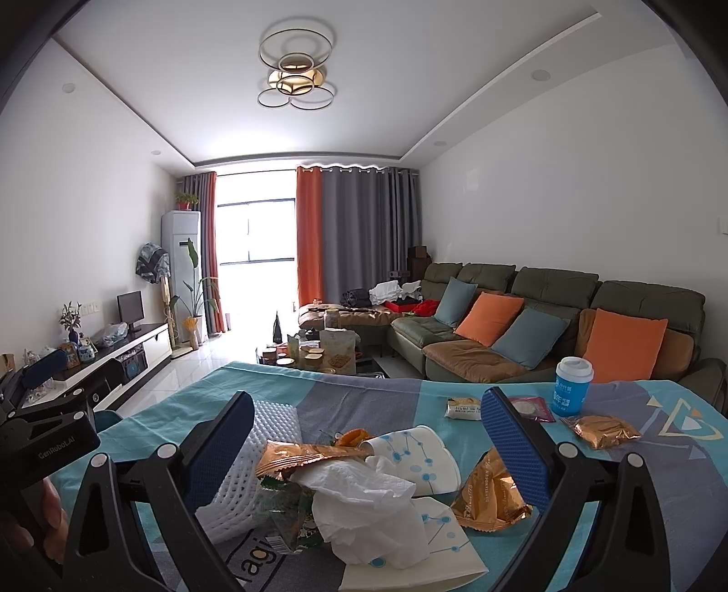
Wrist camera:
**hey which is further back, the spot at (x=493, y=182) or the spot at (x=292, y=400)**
spot at (x=493, y=182)

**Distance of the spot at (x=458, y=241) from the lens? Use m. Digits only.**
2.71

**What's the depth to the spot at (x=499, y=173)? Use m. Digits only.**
1.95

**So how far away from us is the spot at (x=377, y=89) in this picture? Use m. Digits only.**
1.71

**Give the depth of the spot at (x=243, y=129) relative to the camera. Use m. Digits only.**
2.08

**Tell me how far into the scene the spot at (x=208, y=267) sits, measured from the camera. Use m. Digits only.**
3.03

